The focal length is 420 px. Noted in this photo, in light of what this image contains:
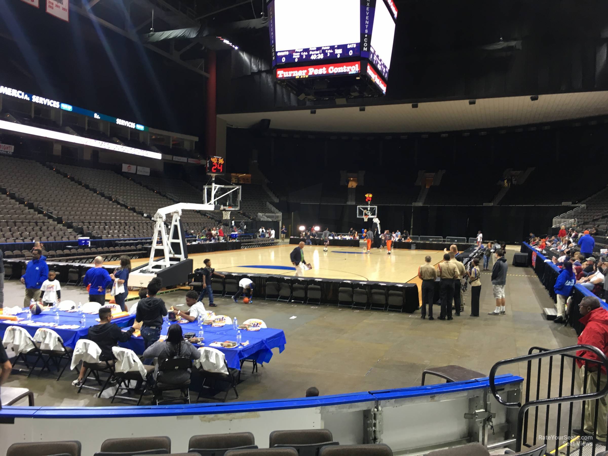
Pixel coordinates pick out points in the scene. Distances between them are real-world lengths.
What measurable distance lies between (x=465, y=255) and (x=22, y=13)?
27960mm

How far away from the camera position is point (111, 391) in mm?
5887

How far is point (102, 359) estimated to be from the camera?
227 inches

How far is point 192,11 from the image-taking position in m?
29.0

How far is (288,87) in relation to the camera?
1672 centimetres

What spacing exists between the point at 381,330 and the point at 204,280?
5.07m

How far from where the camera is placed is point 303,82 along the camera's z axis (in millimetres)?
16312

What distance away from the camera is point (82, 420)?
9.96 feet

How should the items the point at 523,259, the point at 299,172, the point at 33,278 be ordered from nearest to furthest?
1. the point at 33,278
2. the point at 523,259
3. the point at 299,172

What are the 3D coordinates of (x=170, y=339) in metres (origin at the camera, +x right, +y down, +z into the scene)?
(-1.62, 1.35, 5.16)

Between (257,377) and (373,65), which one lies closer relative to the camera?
(257,377)

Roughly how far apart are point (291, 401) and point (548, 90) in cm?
3015

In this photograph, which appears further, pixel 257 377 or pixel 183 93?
pixel 183 93

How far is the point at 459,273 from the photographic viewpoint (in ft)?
34.6

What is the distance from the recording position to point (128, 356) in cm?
530

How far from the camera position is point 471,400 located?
352cm

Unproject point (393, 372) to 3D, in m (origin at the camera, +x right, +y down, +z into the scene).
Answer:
(1.39, 2.25, 6.62)

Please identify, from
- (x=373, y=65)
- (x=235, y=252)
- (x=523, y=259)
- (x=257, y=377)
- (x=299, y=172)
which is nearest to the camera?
(x=257, y=377)

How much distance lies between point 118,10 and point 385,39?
72.7 ft

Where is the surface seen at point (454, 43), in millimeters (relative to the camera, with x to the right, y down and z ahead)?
(10524, -12921, 29766)

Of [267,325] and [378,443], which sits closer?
[378,443]

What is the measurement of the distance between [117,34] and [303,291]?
90.4 feet

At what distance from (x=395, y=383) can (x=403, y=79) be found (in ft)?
93.3
